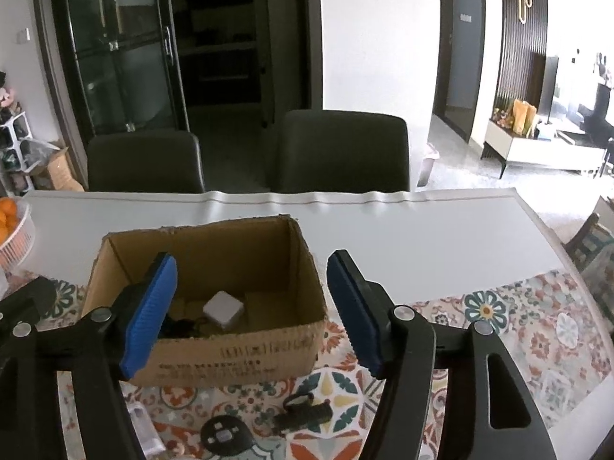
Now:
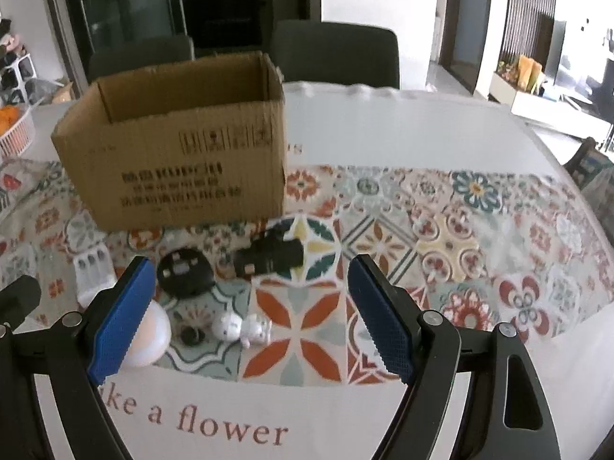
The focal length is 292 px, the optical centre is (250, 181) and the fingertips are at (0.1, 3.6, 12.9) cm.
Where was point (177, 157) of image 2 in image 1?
[217, 358]
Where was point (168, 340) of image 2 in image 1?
out of view
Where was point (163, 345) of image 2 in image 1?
out of view
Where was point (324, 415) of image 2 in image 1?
out of view
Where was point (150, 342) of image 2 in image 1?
out of view
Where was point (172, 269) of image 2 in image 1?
[216, 437]
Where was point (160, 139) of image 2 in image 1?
[202, 351]
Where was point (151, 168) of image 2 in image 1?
[190, 363]
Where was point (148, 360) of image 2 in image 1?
out of view
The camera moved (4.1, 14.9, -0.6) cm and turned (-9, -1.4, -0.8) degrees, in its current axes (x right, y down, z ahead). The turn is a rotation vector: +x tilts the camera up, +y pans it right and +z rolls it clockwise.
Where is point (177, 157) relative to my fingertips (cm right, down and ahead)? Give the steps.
Match in image 1: (217, 358)
Lens distortion: too large to triangulate
Depth by eye ≈ 26.3 cm
Right of the camera ≈ -6.8 cm
Down from the camera ≈ -2.2 cm
Offset = (right, down, depth) − fingertips = (-6.8, -2.2, 26.3) − (0.1, 3.6, 12.9) = (-6.9, -5.8, 13.4) cm
Would closing now pinch that exact spot? no
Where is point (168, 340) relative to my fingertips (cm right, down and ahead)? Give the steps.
Match in image 1: out of view, so can't triangulate
Depth by eye ≈ 21.6 cm
Right of the camera ≈ -7.0 cm
Down from the camera ≈ 13.6 cm
Offset = (right, down, depth) − fingertips = (-7.0, 13.6, 21.6) − (0.1, 3.6, 12.9) = (-7.1, 10.0, 8.7) cm
Would closing now pinch that exact spot? no
